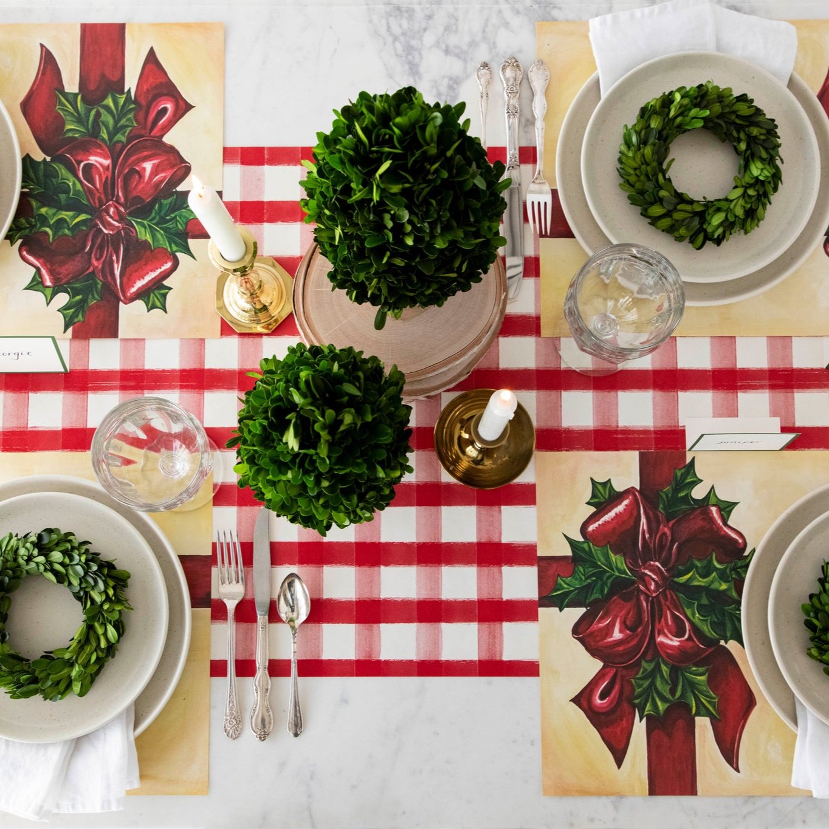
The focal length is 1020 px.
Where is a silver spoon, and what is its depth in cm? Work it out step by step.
Location: (293, 617)
Edges: (293, 573), (295, 735)
Size in pixels = sqrt((295 - 293)^2 + (735 - 573)^2) = 162 px
True size ≈ 15.6 cm
Distance = focal length * true size / size in pixels = 1020 * 15.6 / 162 = 98.2 cm
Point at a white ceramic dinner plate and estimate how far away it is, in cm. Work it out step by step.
Location: (702, 165)
Edges: (592, 113), (808, 215)
Size in pixels = sqrt((808 - 592)^2 + (215 - 113)^2) = 239 px
True size ≈ 23.0 cm
Distance = focal length * true size / size in pixels = 1020 * 23.0 / 239 = 98.2 cm
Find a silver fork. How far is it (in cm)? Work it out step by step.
Location: (231, 603)
Edges: (229, 531), (232, 738)
Size in pixels = sqrt((232 - 229)^2 + (738 - 531)^2) = 207 px
True size ≈ 19.9 cm
Distance = focal length * true size / size in pixels = 1020 * 19.9 / 207 = 98.1 cm
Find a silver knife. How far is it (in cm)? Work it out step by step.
Location: (515, 175)
Edges: (512, 57), (513, 297)
Size in pixels = sqrt((513 - 512)^2 + (297 - 57)^2) = 240 px
True size ≈ 23.5 cm
Distance = focal length * true size / size in pixels = 1020 * 23.5 / 240 = 99.9 cm
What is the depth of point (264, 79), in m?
1.038
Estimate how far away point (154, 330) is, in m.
1.016
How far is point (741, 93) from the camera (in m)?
0.979
